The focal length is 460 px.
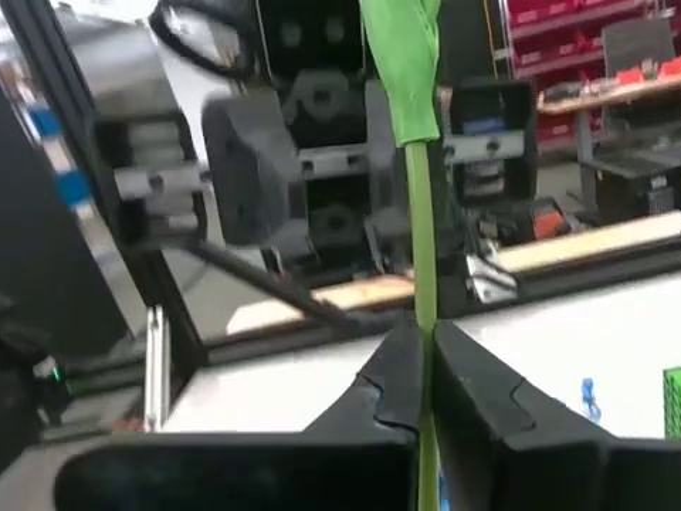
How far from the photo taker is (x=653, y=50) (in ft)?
9.023

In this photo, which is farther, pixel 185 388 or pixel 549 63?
pixel 549 63

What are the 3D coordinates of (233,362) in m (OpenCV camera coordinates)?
(-0.141, 0.143, 0.626)

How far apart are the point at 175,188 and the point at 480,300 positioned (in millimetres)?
451

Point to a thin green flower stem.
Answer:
(419, 213)

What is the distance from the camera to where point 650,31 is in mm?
2767

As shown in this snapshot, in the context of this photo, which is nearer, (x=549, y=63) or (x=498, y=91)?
(x=498, y=91)

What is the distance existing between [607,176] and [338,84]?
2.172m

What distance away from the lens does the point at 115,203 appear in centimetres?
18.7

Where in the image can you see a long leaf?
(402, 57)

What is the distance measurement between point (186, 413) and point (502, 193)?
1.590ft

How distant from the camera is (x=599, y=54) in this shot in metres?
3.407

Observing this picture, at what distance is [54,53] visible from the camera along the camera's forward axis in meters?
0.507

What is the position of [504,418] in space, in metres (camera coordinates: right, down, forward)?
(0.022, 0.022, 0.060)

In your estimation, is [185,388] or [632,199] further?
[632,199]

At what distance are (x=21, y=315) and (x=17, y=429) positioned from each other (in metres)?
1.931

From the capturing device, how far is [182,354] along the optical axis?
0.615m

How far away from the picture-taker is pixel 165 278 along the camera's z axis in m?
0.596

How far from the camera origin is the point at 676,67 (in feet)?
8.200
